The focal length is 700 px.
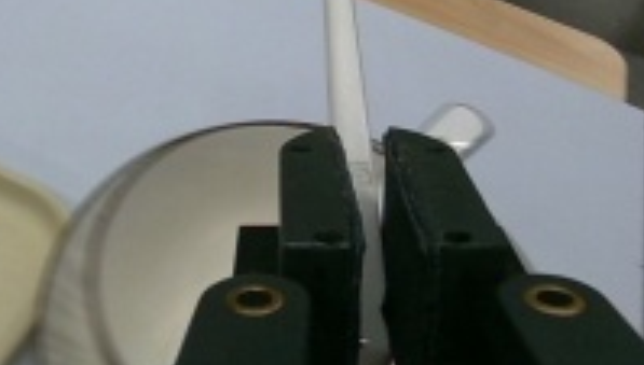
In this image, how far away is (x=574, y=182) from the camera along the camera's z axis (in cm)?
35.9

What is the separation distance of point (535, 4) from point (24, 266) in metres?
1.54

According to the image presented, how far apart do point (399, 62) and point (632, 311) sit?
0.17 meters

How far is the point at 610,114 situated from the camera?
402 mm

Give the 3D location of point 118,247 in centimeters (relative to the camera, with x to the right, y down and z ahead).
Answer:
(-5.8, 1.8, 19.8)

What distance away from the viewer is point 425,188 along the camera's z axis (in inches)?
3.58

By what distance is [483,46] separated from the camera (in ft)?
1.37

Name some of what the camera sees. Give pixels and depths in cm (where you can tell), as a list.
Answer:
- white bowl (173, 227): 21.2 cm
- white chopstick (338, 1)

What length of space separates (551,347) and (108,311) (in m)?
0.14

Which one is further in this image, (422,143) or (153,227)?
(153,227)

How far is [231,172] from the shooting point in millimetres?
231

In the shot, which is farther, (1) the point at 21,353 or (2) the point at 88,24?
(2) the point at 88,24

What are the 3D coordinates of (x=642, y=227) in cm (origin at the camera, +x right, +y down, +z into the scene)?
(15.7, 2.2, 35.0)

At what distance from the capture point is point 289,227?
0.08 metres

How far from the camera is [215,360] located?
0.06m

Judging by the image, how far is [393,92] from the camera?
1.227 feet

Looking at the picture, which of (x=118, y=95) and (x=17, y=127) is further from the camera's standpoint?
(x=118, y=95)

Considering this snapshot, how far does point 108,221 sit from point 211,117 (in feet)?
0.45
